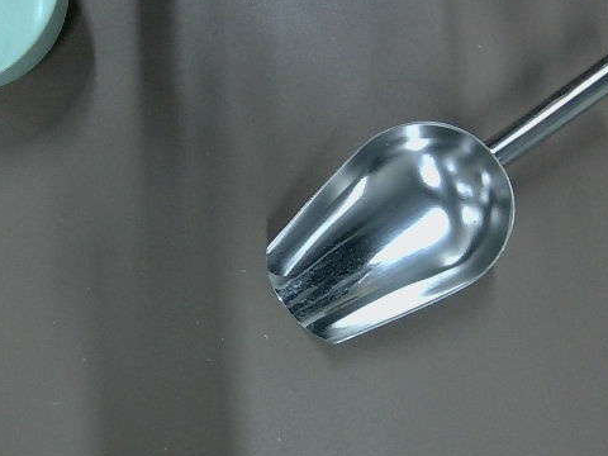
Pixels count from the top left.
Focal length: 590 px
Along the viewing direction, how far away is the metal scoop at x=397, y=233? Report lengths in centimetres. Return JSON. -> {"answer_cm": 34.3}
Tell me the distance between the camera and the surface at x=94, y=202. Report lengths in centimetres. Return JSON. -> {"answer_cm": 36.4}
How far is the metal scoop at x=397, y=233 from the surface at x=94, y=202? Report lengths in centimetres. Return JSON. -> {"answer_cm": 18.8}
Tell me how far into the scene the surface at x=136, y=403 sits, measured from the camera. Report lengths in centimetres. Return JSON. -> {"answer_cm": 35.8}
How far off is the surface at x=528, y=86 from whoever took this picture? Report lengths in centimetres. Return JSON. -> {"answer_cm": 36.7}
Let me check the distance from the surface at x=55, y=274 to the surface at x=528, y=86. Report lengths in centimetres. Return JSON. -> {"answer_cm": 31.7}
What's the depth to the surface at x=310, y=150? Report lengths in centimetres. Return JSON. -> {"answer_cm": 36.5}
